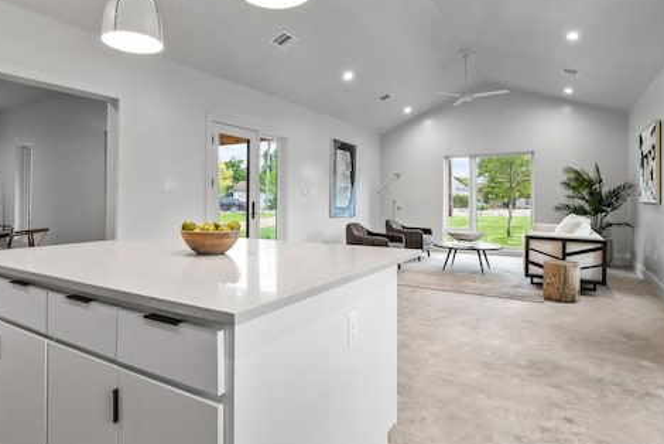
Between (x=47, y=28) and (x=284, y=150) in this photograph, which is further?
(x=284, y=150)

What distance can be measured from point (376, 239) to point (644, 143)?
3.78 metres

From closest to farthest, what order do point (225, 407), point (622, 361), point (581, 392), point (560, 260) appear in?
point (225, 407)
point (581, 392)
point (622, 361)
point (560, 260)

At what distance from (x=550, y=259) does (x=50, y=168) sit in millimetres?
7023

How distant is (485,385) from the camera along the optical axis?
2.59 m

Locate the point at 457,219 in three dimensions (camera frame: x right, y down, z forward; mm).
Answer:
(2629, -67, 8874)

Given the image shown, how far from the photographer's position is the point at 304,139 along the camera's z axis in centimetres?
670

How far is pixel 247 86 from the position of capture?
210 inches

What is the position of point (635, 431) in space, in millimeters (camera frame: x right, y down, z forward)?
(1459, 1007, 2110)

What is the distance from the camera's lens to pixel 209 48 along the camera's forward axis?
423 cm

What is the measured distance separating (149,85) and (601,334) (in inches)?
185

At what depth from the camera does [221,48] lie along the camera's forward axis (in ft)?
14.1

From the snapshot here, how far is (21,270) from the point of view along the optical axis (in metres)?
1.45

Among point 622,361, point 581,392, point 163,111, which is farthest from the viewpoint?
point 163,111

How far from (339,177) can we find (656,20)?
5.03 metres

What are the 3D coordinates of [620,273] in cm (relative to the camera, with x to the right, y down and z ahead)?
(435, 76, 647)

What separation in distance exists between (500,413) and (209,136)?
4.00 metres

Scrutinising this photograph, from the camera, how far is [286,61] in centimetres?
496

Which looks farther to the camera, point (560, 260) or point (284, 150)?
point (284, 150)

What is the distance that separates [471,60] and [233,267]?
6.43 meters

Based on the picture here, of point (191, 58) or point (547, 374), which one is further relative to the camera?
point (191, 58)

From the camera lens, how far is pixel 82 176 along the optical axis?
215 inches

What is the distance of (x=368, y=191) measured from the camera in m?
8.96
